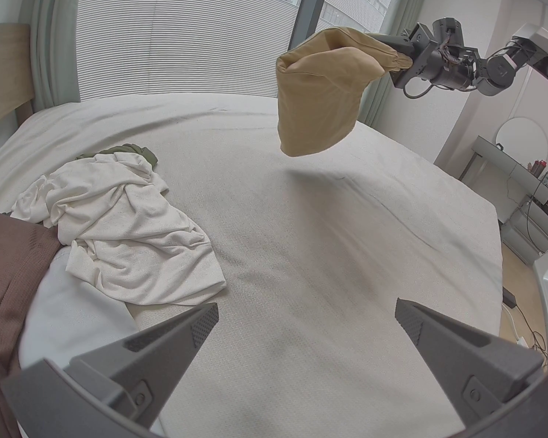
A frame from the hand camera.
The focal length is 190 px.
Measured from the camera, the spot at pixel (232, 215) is 0.274 m away.
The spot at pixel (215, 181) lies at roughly 0.323 m from the camera.
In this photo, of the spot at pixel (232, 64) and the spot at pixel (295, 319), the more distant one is the spot at pixel (232, 64).
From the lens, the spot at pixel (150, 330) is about 0.061 m away.
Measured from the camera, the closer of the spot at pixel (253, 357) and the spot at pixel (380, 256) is the spot at pixel (253, 357).
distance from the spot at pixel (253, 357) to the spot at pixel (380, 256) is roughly 0.222 m
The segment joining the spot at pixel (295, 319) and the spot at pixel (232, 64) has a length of 1.389 m.
